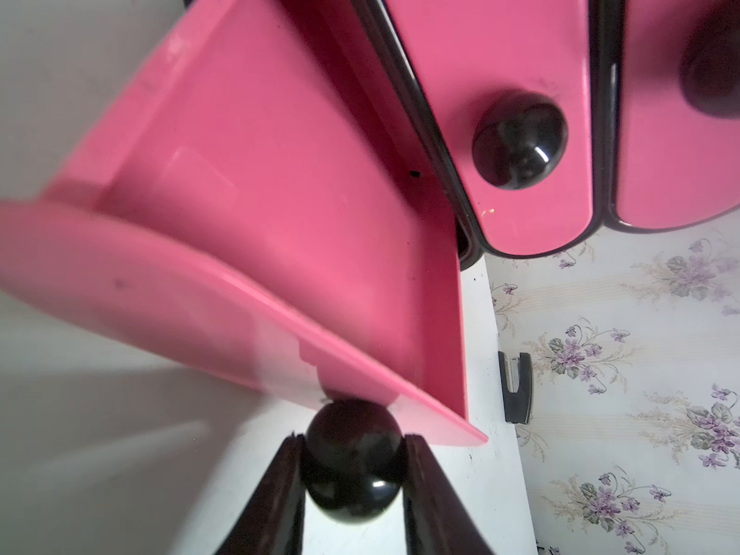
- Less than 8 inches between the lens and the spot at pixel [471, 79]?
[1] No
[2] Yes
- [2] Yes
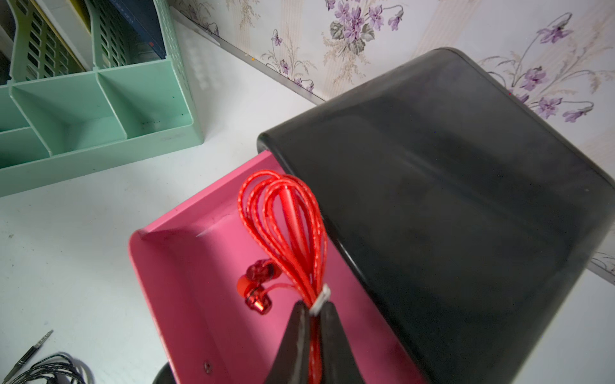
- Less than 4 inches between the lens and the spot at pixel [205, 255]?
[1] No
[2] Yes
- [1] No
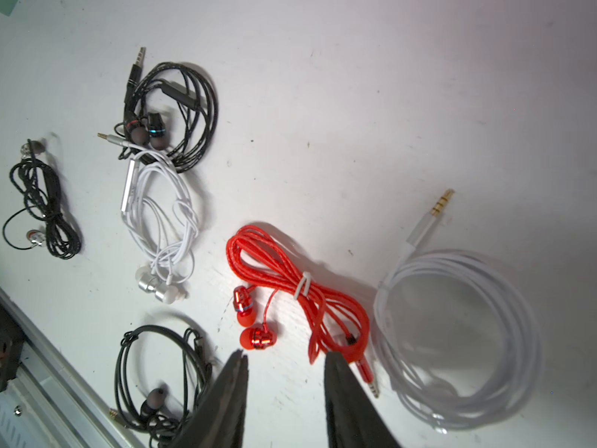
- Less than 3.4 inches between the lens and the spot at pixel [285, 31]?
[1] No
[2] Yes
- [1] No
